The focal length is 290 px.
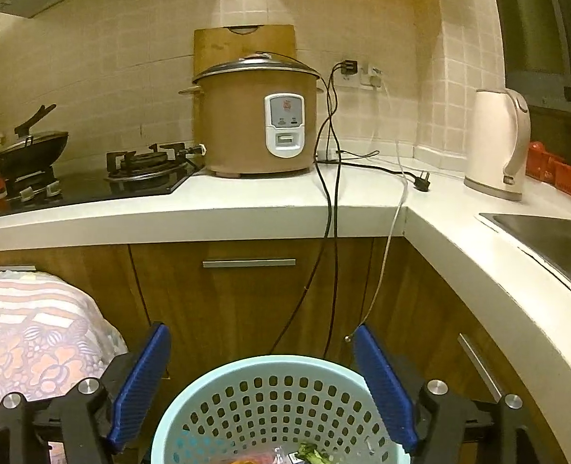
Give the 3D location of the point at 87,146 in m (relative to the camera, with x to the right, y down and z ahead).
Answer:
(-0.719, -0.332, 0.870)

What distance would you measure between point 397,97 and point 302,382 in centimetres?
94.2

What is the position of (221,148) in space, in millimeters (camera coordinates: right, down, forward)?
(-125, -168, 557)

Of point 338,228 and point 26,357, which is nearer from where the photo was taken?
point 26,357

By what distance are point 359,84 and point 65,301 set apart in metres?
0.990

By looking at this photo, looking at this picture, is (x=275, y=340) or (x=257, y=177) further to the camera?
(x=257, y=177)

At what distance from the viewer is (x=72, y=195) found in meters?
0.501

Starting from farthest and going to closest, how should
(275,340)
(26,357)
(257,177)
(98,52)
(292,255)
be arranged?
(98,52) → (257,177) → (275,340) → (292,255) → (26,357)

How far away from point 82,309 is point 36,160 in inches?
22.09

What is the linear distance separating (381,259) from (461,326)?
189mm

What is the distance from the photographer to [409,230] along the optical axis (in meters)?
0.408

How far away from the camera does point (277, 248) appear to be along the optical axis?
44.4 cm

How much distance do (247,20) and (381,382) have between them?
1026 millimetres

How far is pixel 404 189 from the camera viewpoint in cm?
48.9

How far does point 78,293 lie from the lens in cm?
38.0

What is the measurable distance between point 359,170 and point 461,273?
422mm

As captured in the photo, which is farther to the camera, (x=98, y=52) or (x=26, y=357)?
(x=98, y=52)

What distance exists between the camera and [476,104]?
526 mm

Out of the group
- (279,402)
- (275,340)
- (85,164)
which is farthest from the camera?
(85,164)

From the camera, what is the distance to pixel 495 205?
453 millimetres

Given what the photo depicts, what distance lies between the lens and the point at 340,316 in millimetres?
509

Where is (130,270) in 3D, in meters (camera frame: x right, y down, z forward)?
(-0.264, 0.062, 0.447)

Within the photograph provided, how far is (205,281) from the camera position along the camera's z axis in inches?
18.27
